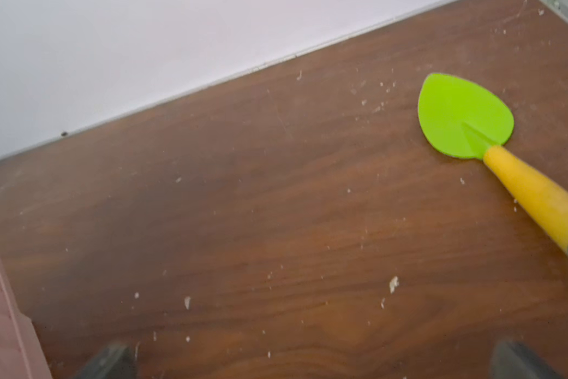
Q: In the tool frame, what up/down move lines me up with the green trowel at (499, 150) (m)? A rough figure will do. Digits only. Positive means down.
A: 0.05
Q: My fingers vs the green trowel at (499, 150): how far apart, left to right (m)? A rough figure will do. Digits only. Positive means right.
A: 0.16
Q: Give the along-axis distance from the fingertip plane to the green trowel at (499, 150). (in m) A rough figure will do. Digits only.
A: 0.20
